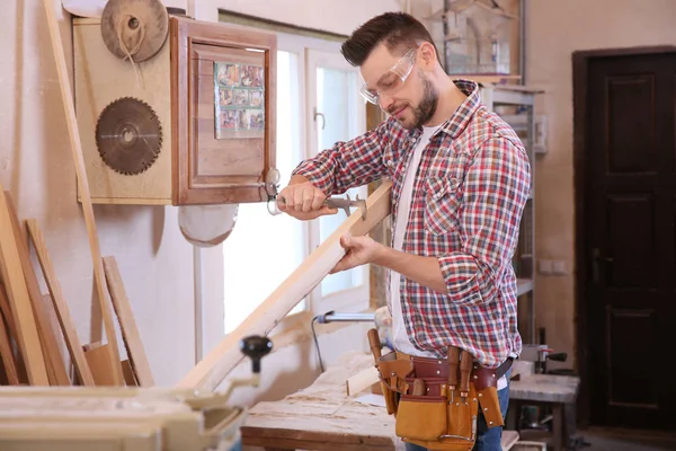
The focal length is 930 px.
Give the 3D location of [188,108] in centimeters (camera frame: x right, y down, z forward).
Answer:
(-45, -35, 279)

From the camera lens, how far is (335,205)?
7.68 ft

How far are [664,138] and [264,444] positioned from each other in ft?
12.8

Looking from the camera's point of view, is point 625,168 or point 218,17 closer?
point 218,17

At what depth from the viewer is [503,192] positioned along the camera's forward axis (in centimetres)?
209

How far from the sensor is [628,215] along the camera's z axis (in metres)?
6.17

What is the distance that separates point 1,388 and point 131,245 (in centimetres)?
168

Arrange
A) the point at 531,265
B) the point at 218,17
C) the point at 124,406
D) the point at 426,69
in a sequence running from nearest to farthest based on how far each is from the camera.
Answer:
the point at 124,406 < the point at 426,69 < the point at 218,17 < the point at 531,265

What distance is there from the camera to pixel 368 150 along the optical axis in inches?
97.7

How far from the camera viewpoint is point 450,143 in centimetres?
222

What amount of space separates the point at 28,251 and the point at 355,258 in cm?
107

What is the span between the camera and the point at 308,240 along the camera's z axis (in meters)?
4.51

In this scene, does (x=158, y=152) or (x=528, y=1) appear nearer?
(x=158, y=152)

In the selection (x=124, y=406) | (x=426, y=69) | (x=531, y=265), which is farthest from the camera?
(x=531, y=265)

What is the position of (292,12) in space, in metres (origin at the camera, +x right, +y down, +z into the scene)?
(-0.21, -0.96, 4.23)

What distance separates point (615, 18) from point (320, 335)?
3.06 m

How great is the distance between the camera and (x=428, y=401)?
90.1 inches

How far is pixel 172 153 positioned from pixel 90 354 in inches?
25.9

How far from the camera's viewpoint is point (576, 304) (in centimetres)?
630

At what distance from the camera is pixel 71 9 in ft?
9.30

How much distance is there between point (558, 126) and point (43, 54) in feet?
13.8

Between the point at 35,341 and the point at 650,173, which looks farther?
the point at 650,173

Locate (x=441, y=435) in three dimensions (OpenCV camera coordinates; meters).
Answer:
(0.25, 0.51, 2.27)
